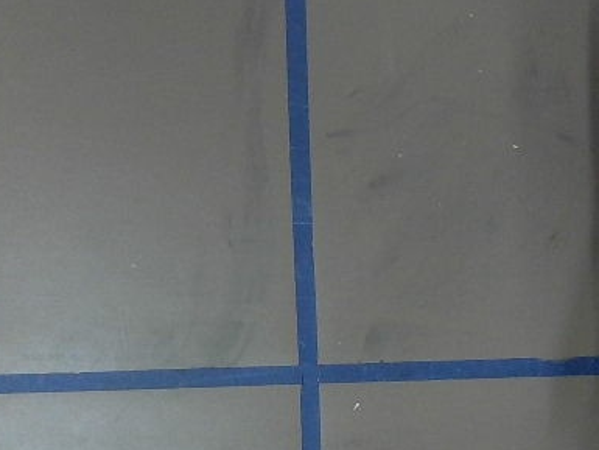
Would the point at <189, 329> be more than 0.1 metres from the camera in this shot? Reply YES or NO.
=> YES
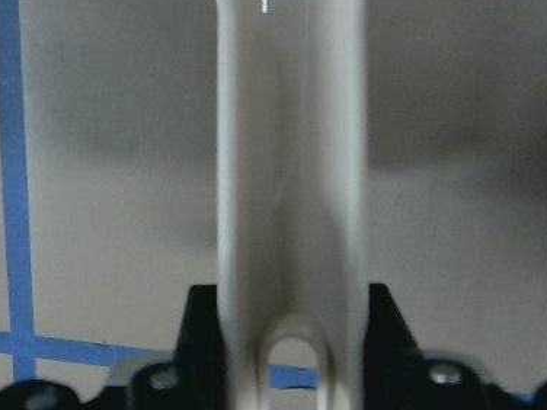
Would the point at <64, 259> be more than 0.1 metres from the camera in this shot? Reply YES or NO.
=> YES
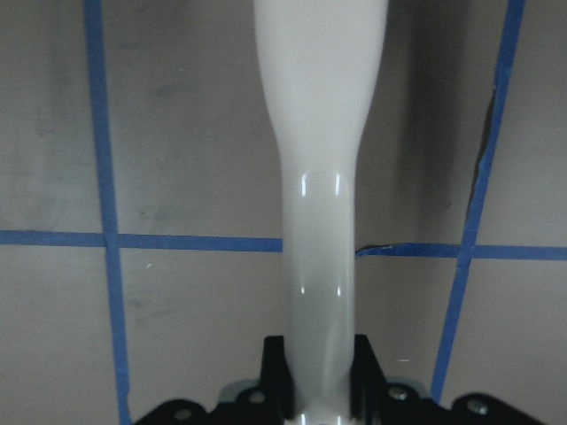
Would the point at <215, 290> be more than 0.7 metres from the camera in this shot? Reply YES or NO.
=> NO
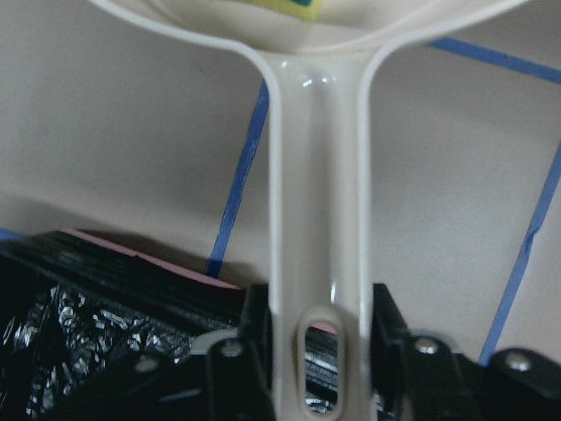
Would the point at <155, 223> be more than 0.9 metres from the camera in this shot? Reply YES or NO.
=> NO
